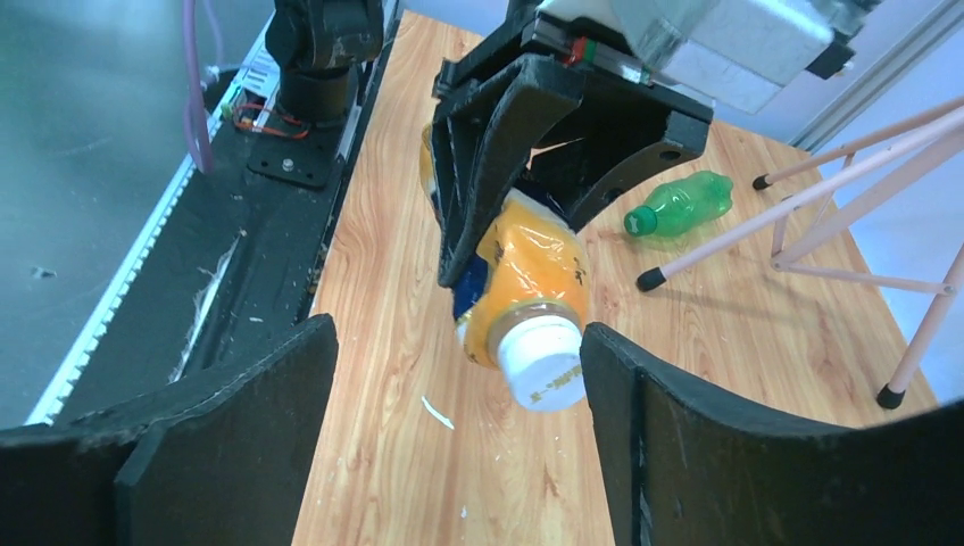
Input: The white cap at 540,344, left or right of the fingertips, and how much?
[a] 2.6 cm right [b] 2.6 cm left
Output: [a]
